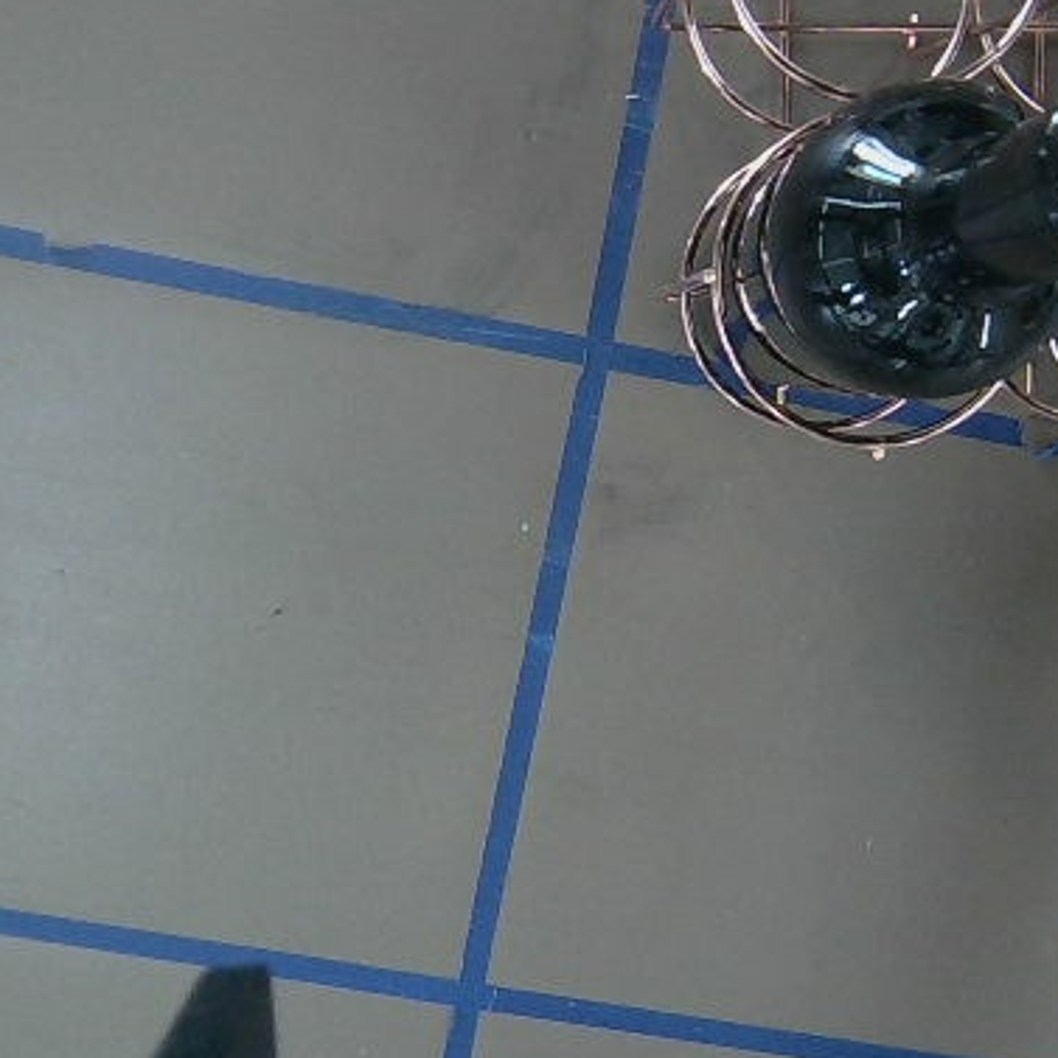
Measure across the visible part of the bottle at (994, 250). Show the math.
Real size ≈ 6.2 cm
Edges: (990, 92), (998, 378)
Apparent size = sqrt((998 - 990)^2 + (378 - 92)^2) = 286 px
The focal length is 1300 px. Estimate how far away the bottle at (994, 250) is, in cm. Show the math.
Depth = focal length * real size / apparent size = 1300 * 6.2 / 286 = 28.2 cm
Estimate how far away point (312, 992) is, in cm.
47.4
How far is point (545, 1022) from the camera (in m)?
0.480
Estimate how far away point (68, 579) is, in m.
0.450
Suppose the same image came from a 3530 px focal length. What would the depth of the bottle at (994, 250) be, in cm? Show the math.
Depth = focal length * real size / apparent size = 3530 * 6.2 / 286 = 76.5 cm
